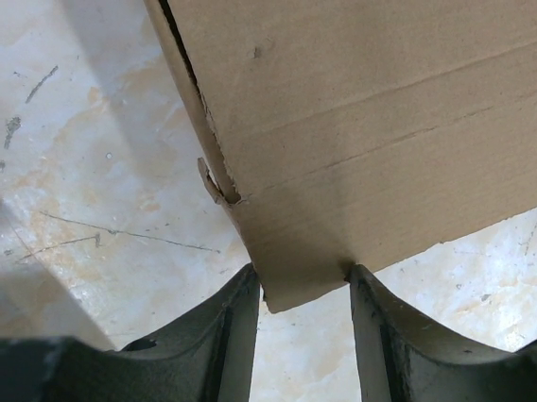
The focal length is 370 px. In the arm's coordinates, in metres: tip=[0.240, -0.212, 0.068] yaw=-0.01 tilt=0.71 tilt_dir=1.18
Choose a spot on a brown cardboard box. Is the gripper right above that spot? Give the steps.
Brown cardboard box: pixel (372, 131)
Going straight down, the gripper lands at: (309, 274)
Offset right in the image ~ 0.018 m
Offset up in the image ~ 0.056 m
Image right, in the arm's axes = (cos(yaw), sin(yaw)) = (cos(-0.01), sin(-0.01)) = (1.000, -0.010)
Image up, in the arm's axes = (-sin(yaw), cos(yaw)) = (0.010, 1.000)
Move = offset right * image right + offset up * image up = 0.018 * (1.000, -0.010) + 0.056 * (0.010, 1.000) = (0.019, 0.056) m
Target = tip + move = (0.240, -0.212) + (0.019, 0.056) = (0.259, -0.156) m
Length of the move = sqrt(0.019**2 + 0.056**2) = 0.059 m
Lined up (within 0.02 m)? 0.059 >= 0.02, so no
